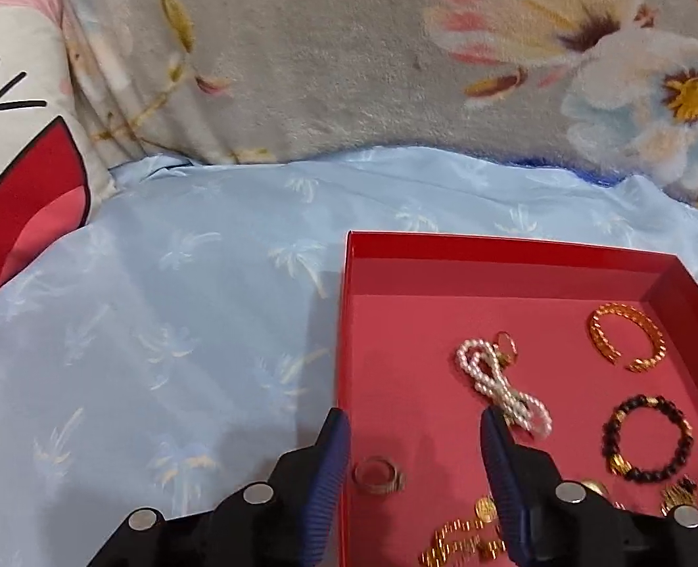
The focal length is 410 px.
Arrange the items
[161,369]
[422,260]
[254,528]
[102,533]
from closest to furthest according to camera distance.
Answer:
[254,528]
[102,533]
[161,369]
[422,260]

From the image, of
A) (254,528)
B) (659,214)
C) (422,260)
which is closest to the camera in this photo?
(254,528)

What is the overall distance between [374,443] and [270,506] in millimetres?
120

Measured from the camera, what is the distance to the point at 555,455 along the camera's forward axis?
173mm

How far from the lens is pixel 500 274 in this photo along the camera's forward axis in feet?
0.811

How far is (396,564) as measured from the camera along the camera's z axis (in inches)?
5.52

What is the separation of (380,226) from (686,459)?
0.262 meters

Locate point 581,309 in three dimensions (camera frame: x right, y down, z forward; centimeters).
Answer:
(16.3, 1.6, 25.0)

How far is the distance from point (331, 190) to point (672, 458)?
0.316 metres

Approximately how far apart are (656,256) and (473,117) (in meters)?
0.205

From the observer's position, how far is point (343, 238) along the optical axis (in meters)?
0.293

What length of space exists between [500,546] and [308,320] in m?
0.164

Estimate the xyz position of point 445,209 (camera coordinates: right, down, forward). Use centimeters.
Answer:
(7.4, -5.8, 30.4)

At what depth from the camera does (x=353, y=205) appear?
31.5 centimetres

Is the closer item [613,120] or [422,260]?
[422,260]

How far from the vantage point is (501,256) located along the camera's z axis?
9.40 inches

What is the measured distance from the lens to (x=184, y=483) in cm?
16.8

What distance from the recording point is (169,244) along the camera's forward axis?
284 mm

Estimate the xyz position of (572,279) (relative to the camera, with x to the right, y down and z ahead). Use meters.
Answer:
(0.152, -0.004, 0.246)

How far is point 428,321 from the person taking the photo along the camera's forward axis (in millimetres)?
243

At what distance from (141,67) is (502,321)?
1.326 feet

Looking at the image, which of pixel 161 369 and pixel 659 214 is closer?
pixel 161 369

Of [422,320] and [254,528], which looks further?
[422,320]
